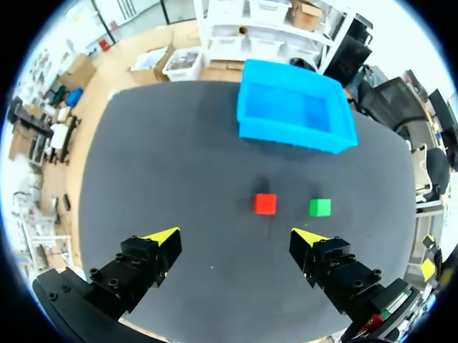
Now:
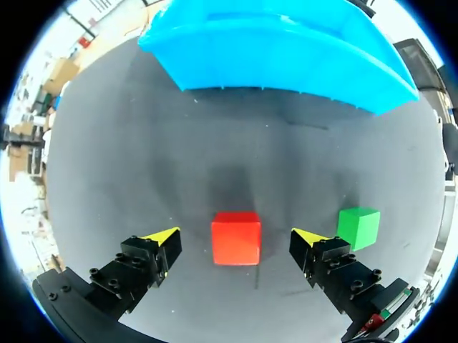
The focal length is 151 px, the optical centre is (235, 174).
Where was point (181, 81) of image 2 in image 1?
[242, 133]
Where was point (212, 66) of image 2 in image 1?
[260, 132]
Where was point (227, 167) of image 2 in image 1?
[260, 176]
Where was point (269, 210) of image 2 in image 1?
[277, 196]
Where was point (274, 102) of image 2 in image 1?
[281, 149]
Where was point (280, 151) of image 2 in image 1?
[282, 171]
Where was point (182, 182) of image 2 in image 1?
[239, 181]
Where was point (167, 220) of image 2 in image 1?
[228, 199]
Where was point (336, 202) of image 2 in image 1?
[308, 198]
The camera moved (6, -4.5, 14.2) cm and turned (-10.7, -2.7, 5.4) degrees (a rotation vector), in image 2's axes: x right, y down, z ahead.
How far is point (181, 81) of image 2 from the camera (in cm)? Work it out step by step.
In image 1: (242, 133)
Lens distortion: too large to triangulate
Depth ≈ 10.3 cm
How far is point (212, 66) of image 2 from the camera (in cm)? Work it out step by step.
In image 1: (260, 132)
Lens distortion: too large to triangulate
Depth ≈ 8.5 cm
